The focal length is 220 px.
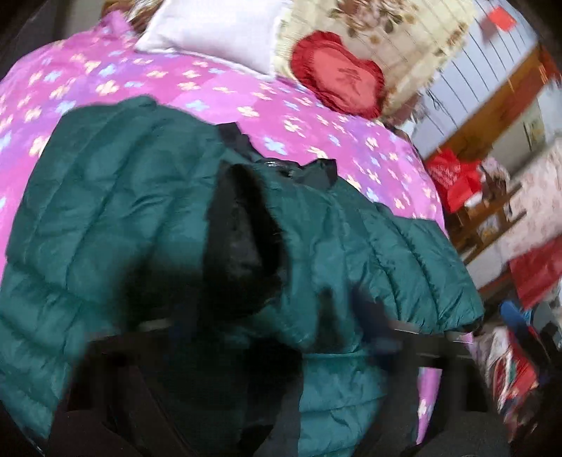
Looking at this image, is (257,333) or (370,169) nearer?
(257,333)

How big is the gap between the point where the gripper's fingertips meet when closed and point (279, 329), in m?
0.037

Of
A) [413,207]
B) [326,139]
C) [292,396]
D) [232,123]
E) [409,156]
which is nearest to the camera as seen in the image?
[292,396]

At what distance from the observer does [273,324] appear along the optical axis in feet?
0.459

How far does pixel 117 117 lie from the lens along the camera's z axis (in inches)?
5.33

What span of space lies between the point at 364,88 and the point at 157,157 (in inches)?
35.77

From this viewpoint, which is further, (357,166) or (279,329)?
(357,166)

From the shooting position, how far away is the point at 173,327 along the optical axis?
66 mm

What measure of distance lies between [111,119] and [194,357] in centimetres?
20.6

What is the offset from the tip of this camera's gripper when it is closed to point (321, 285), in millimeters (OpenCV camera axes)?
(35, 10, 38)

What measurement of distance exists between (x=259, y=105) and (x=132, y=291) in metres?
0.403

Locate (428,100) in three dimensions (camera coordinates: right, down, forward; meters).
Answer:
(0.799, -0.688, 0.789)

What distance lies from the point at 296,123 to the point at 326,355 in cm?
41.7

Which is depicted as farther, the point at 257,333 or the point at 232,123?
the point at 232,123

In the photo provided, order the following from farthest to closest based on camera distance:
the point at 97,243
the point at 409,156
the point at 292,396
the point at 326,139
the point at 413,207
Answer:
the point at 409,156
the point at 413,207
the point at 326,139
the point at 292,396
the point at 97,243

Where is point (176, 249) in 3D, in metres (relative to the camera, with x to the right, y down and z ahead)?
(-0.063, 0.012, 0.125)

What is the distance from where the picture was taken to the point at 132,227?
119 mm

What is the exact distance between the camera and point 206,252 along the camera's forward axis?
0.433ft

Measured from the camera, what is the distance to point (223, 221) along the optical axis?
0.137m

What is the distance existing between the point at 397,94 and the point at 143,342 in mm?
1050

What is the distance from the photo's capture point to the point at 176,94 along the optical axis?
28.5 centimetres

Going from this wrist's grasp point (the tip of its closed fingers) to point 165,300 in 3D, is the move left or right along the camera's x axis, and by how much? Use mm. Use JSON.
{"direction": "left", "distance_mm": 66}

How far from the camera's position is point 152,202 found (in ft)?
0.434

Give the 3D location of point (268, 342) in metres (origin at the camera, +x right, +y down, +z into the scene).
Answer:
(-0.007, 0.081, 0.142)

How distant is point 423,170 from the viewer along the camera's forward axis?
75.1 cm

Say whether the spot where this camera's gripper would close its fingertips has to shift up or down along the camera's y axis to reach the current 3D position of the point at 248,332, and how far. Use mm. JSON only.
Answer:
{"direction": "down", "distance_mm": 36}

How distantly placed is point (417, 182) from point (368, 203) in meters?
0.506
